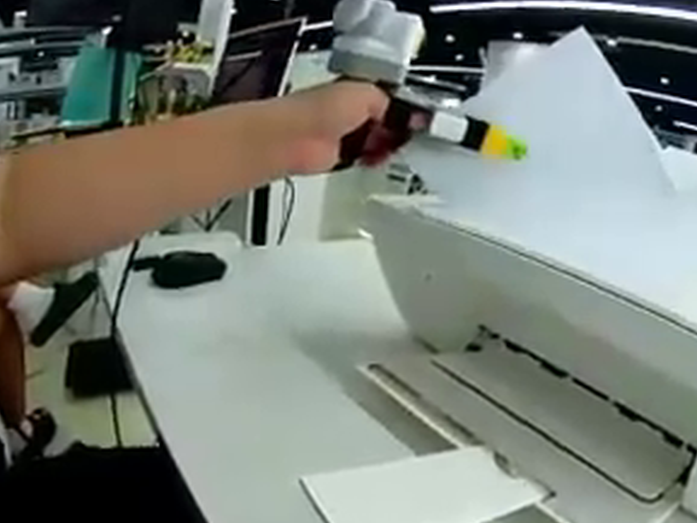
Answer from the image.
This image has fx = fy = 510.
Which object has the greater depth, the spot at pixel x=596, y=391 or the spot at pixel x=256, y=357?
spot at pixel x=256, y=357
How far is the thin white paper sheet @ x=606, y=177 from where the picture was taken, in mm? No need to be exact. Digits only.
405
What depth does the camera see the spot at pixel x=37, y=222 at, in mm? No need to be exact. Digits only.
311
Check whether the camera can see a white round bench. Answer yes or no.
no
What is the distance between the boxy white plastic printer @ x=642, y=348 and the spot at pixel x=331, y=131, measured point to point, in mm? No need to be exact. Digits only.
274
